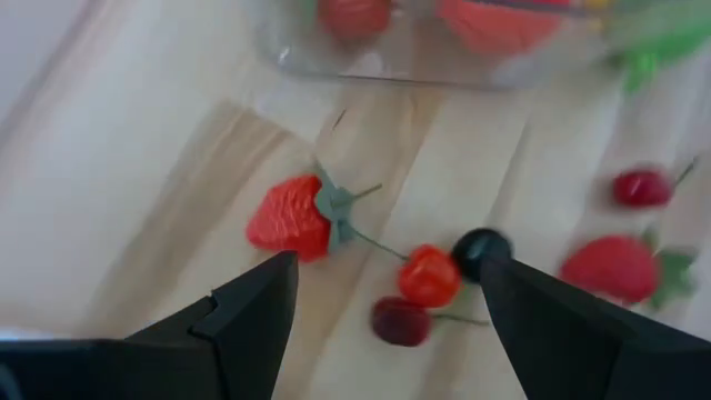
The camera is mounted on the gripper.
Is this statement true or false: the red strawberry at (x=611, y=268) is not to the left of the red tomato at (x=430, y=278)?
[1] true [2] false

[1] true

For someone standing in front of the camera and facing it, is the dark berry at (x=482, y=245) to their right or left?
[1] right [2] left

[2] left

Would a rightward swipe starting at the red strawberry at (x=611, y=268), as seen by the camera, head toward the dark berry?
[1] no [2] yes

[1] no

